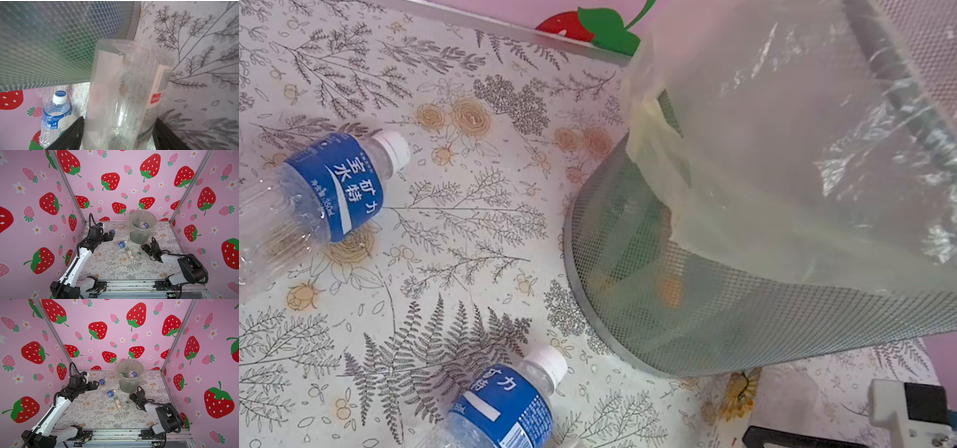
the surface at (710, 341) depth value - 37.1 cm
the blue-labelled bottle at (301, 203) depth value - 28.1 cm
the surface at (906, 266) depth value - 24.3 cm
the surface at (689, 317) depth value - 36.1 cm
the surface at (330, 258) depth value - 33.4 cm
